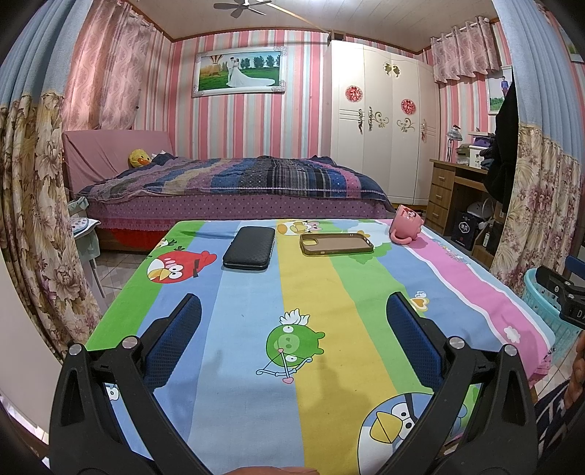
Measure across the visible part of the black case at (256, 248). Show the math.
Real size ≈ 8.2 cm
Edge pixels: (229, 246), (271, 250)
Size in pixels = √((271 - 229)² + (250 - 246)²) = 42 px
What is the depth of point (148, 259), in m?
0.382
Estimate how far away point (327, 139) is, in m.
2.654
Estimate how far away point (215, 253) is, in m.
0.423
